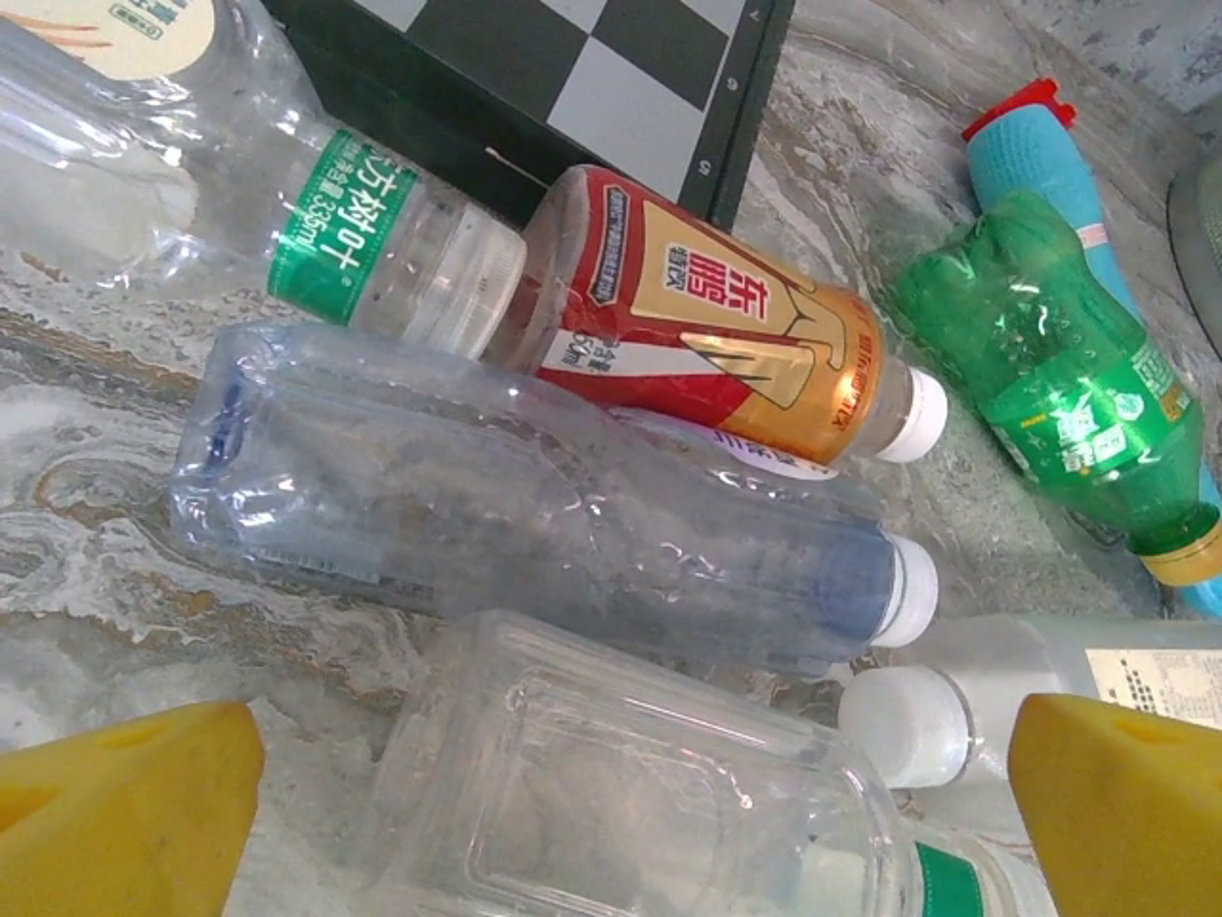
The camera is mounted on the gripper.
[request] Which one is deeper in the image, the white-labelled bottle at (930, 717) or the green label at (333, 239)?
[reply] That's the white-labelled bottle.
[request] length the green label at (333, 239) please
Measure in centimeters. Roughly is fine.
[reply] It's 4 cm long.
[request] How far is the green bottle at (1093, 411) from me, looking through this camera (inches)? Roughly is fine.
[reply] 10 in from the camera.
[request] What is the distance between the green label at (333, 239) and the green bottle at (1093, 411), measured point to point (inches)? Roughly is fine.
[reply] Around 10 in.
